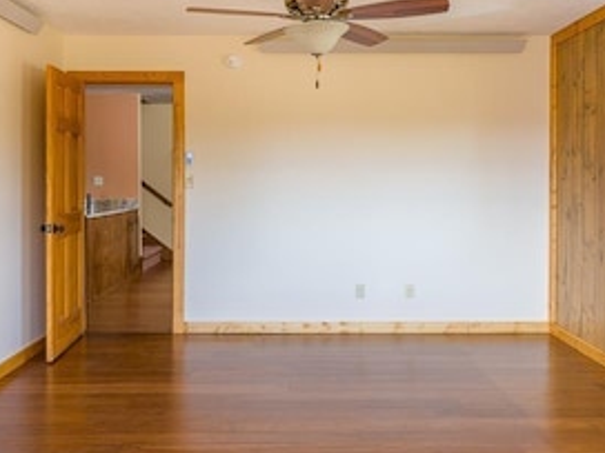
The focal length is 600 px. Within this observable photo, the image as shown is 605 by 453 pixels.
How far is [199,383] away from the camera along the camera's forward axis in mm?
3768

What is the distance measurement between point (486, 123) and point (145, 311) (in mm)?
3545

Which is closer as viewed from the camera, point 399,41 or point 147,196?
point 399,41

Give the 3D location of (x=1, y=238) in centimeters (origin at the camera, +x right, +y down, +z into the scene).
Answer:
(-194, 7, 387)

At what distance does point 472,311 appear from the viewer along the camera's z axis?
4974mm

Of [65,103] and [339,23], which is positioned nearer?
[339,23]

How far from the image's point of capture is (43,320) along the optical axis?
4.54 meters

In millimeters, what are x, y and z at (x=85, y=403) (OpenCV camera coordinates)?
(-1226, 986, 3451)

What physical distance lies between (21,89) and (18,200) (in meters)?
0.77

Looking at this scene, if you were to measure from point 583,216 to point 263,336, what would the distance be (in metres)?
2.59

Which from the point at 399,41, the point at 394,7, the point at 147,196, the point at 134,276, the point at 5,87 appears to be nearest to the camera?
the point at 394,7

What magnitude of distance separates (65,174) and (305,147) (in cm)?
185

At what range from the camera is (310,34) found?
2.92 meters

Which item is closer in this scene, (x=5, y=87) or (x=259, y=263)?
(x=5, y=87)

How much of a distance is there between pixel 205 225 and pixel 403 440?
256cm

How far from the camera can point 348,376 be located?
3906 millimetres

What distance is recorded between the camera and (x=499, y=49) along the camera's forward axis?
4725 mm

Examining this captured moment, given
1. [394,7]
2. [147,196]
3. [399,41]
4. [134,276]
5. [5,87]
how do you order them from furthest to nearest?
[147,196] → [134,276] → [399,41] → [5,87] → [394,7]

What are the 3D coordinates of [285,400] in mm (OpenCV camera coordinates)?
(-95, 976, 3462)

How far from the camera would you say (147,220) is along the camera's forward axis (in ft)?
31.0

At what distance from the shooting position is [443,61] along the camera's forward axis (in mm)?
4825

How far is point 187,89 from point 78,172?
42.3 inches

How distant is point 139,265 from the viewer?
26.3ft
